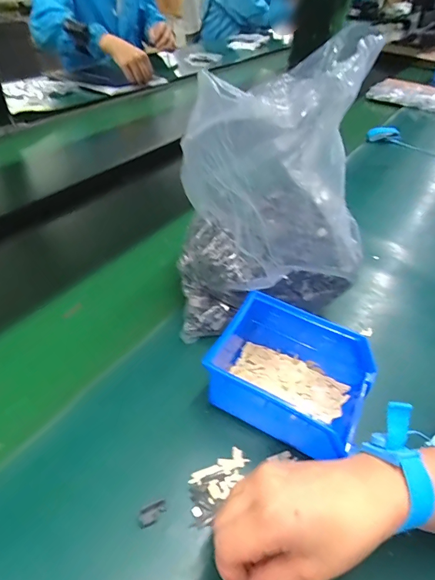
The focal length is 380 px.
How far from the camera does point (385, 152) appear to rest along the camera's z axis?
891 millimetres

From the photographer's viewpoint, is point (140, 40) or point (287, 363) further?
point (140, 40)

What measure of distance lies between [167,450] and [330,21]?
0.447 metres

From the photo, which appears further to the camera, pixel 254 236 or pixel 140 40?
pixel 140 40

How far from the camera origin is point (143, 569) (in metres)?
0.276

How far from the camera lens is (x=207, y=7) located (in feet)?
6.863

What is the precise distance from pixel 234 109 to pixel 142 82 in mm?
977

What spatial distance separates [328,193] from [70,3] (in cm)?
122.7

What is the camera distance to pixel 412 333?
462mm

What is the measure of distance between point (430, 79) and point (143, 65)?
123.7cm

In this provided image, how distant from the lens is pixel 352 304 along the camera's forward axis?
49.0 cm

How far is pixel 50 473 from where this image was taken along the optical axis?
1.031 ft

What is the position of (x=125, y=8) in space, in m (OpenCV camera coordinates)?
(-0.331, -1.011, 1.373)

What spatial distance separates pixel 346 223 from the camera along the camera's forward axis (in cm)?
42.6

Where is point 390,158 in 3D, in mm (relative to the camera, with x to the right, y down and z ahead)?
(397, -302, 878)

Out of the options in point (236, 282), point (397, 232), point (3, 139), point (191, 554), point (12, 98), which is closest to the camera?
point (191, 554)

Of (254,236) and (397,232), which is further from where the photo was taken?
(397,232)

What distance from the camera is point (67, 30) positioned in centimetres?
106.3

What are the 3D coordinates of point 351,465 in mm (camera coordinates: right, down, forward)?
(90, 118, 258)

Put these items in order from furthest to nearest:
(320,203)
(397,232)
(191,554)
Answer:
(397,232), (320,203), (191,554)

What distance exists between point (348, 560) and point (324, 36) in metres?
0.461

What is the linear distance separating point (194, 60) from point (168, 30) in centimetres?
15.6

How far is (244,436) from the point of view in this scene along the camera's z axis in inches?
13.74
